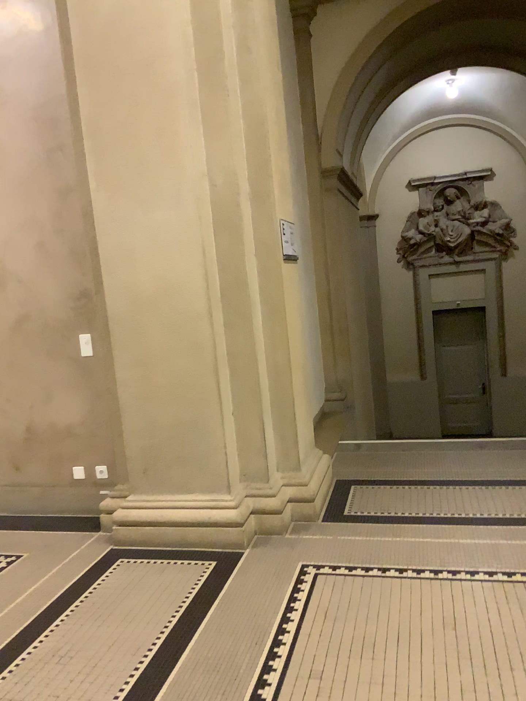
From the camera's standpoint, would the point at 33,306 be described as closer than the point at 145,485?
No

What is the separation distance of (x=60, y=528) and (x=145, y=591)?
3.92ft

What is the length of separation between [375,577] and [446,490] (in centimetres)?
118

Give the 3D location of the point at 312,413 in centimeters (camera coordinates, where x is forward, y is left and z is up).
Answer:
(409, -36, -50)

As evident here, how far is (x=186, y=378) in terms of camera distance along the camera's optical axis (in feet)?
10.8

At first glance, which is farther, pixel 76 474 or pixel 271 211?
pixel 76 474

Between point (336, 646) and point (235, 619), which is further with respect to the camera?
point (235, 619)

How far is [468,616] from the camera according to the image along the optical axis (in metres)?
2.40

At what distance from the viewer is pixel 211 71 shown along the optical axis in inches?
128

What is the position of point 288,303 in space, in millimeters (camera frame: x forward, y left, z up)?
(3547, -158, 237)

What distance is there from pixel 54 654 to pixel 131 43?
9.82ft

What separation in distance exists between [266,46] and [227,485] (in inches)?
107

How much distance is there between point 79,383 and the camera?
3.90 m

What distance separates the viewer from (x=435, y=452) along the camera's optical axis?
15.0ft

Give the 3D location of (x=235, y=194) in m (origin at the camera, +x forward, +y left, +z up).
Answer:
(3.30, 0.15, 0.84)

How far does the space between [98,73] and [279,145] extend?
109 centimetres

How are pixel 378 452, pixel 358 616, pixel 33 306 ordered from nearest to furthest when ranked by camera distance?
1. pixel 358 616
2. pixel 33 306
3. pixel 378 452

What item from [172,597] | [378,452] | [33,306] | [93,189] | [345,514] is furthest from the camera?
[378,452]

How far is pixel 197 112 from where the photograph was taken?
3148 mm

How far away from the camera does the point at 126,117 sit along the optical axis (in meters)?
3.18

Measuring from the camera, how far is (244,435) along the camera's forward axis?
3473 mm

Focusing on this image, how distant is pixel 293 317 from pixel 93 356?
1350 mm

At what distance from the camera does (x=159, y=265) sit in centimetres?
324
